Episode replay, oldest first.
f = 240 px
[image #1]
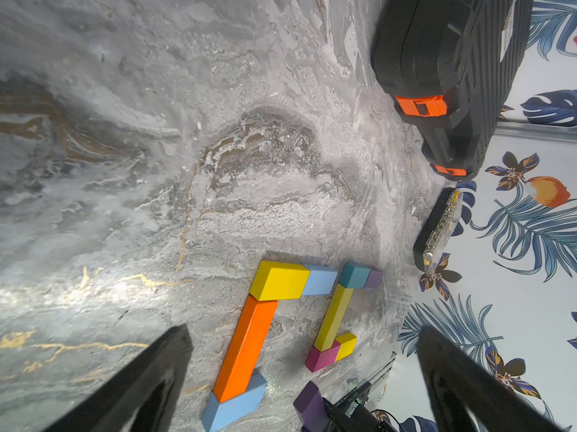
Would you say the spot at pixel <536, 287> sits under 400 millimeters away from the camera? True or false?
False

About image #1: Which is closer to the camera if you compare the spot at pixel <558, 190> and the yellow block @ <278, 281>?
The yellow block @ <278, 281>

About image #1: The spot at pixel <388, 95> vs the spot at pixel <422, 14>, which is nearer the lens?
The spot at pixel <422, 14>

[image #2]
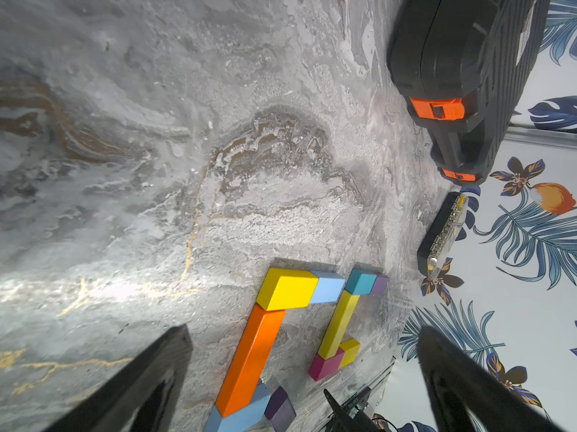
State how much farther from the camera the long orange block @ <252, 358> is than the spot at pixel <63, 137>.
112 millimeters

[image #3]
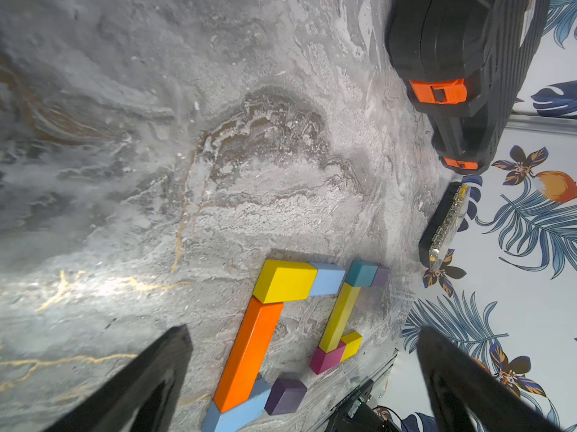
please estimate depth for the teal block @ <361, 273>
317 millimeters

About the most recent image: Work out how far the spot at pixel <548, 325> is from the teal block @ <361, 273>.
612 millimeters

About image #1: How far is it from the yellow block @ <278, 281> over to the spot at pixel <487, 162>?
818 millimeters

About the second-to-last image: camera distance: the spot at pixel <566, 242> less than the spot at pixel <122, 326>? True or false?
False

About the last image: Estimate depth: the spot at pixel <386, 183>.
318 millimeters

